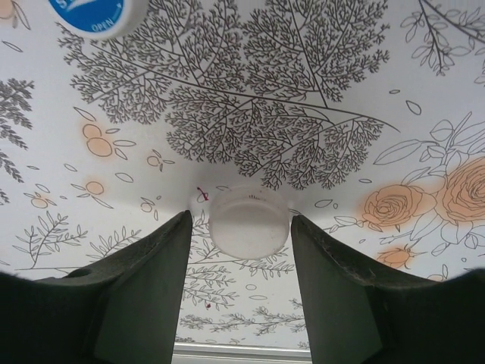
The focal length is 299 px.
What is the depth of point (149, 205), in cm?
15.2
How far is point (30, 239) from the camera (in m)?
0.169
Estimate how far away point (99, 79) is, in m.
0.117
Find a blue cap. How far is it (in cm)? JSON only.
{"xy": [91, 12], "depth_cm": 9.1}
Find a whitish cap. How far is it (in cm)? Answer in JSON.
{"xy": [248, 221], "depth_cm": 13.8}
